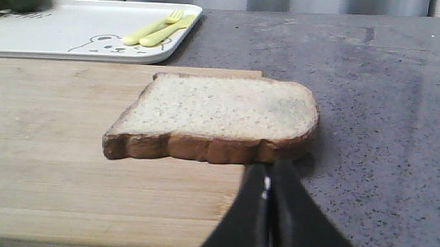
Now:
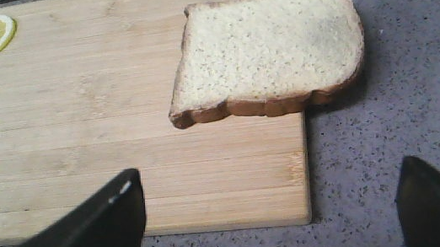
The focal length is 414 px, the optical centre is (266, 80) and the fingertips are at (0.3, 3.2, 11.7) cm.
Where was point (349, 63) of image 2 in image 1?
[301, 127]
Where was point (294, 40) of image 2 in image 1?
[252, 106]
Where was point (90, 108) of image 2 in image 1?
[18, 131]
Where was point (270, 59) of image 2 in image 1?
[226, 114]
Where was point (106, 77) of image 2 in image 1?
[49, 113]
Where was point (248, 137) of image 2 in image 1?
[180, 175]
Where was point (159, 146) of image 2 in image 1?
[78, 169]
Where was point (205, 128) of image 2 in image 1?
[136, 163]
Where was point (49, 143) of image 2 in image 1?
out of view
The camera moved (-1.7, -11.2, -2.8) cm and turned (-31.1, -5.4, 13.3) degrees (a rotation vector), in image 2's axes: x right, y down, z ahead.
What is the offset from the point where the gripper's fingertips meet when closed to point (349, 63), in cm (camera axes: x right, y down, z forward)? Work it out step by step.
Same point in image 1: (301, 127)
Lens distortion: small
Without the rotation = (301, 127) rotated by (31.1, 5.4, -13.3) degrees = (329, -125)
Disparity in y = -125 - 63 = -188 px
Pixels from centre = -125 - 80 = -205 px
Depth = (focal length * move down - pixels from centre * move ahead) / disparity = (414 * (-11.2) - (-205) * (-2.8)) / (-188) = (-4636.8 - 574) / (-188) = -5210.8 / (-188) = 27.7 cm
Right of the camera = (x - centre x) * depth / focal length = (349 - 266) * 27.7 / 414 = 5.6 cm
Down from the camera = (y - centre y) * depth / focal length = (63 - 80) * 27.7 / 414 = -1.1 cm
Offset = (right, down, depth) - fingertips = (5.6, -1.1, 27.7) - (0.3, 3.2, 11.7) = (5.3, -4.3, 16.0) cm
Would closing now pinch that exact spot? no
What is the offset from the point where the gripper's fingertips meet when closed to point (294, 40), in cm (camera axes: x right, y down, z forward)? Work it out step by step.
Same point in image 1: (252, 106)
Lens distortion: small
Without the rotation = (252, 106) rotated by (31.1, 5.4, -13.3) degrees = (271, -136)
Disparity in y = -136 - 40 = -176 px
Pixels from centre = -136 - 80 = -216 px
Depth = (focal length * move down - pixels from centre * move ahead) / disparity = (414 * (-11.2) - (-216) * (-2.8)) / (-176) = (-4636.8 - 604.8) / (-176) = -5241.6 / (-176) = 29.8 cm
Right of the camera = (x - centre x) * depth / focal length = (294 - 266) * 29.8 / 414 = 2.0 cm
Down from the camera = (y - centre y) * depth / focal length = (40 - 80) * 29.8 / 414 = -2.9 cm
Offset = (right, down, depth) - fingertips = (2.0, -2.9, 29.8) - (0.3, 3.2, 11.7) = (1.7, -6.1, 18.1) cm
Would closing now pinch that exact spot? no
